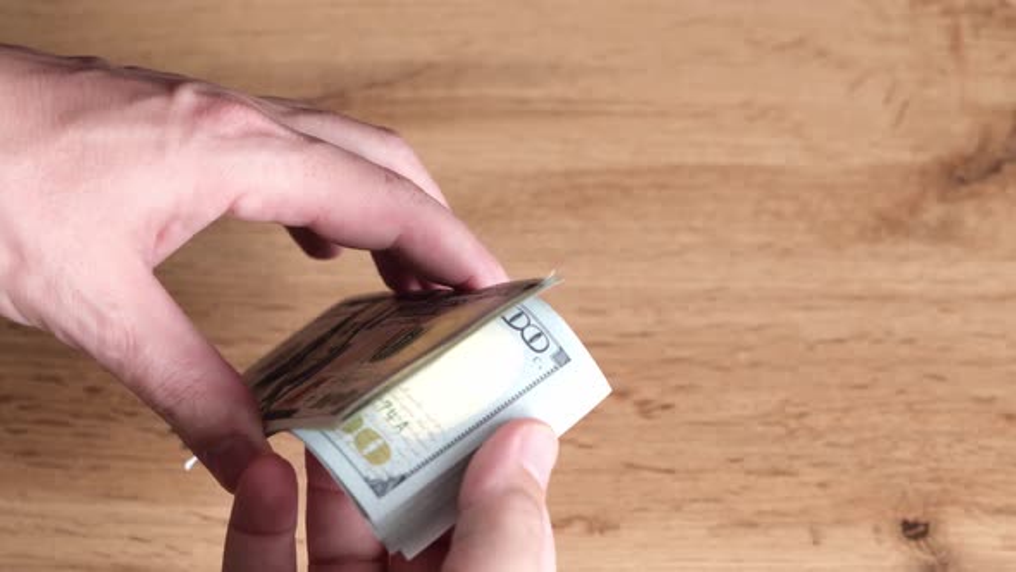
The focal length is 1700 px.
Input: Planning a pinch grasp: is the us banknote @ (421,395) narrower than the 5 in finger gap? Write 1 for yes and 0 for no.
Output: 1
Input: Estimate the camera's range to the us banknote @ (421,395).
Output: Roughly 39.8 cm.
